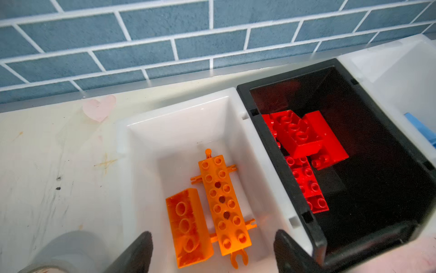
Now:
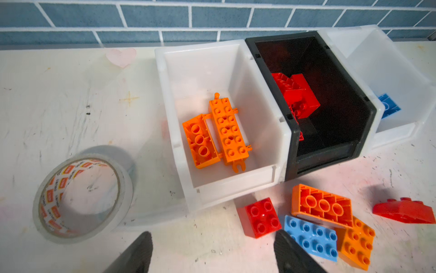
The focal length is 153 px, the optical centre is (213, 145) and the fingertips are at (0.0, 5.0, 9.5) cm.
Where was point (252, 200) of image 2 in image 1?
out of view
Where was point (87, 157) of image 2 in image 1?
[43, 266]
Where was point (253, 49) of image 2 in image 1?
[248, 101]
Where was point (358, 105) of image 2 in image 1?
[416, 172]
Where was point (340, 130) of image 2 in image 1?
[387, 199]
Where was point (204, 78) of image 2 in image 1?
[190, 134]
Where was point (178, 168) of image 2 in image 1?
out of view
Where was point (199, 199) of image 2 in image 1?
out of view
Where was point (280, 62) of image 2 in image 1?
[288, 99]
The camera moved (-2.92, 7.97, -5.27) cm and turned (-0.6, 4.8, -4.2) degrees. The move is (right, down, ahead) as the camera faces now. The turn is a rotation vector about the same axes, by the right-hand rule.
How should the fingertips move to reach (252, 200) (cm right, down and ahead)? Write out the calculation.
In image 1: out of view, so can't triangulate
Depth by eye ≈ 20.9 cm
Right of the camera ≈ 5.4 cm
Down from the camera ≈ 6.9 cm
Offset = (right, down, depth) - fingertips = (5.4, 6.9, 20.9) - (0.0, 5.0, 9.5) = (5.4, 1.9, 11.4) cm
Would the fingertips close on that exact spot? no
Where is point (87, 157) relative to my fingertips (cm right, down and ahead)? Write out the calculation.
In image 1: (43, 266)
Lens distortion: small
Without the rotation = (43, 266) rotated by (0.6, -4.8, 4.2) degrees = (3, 262)
Parallax in y = 262 - 157 = 105 px
Pixels from centre = 262 - 145 = 117 px
Depth = (focal length × move down - pixels from centre × move ahead) / parallax = (153 × 7.97 - 117 × (-5.27)) / 105 = (1219.41 - (-616.59)) / 105 = 1836 / 105 = 17.5 cm
Right of the camera ≈ -14.4 cm
Down from the camera ≈ 1.2 cm
Offset = (right, down, depth) - fingertips = (-14.4, 1.2, 17.5) - (0.0, 5.0, 9.5) = (-14.4, -3.8, 8.0) cm
Would the fingertips close on that exact spot? no
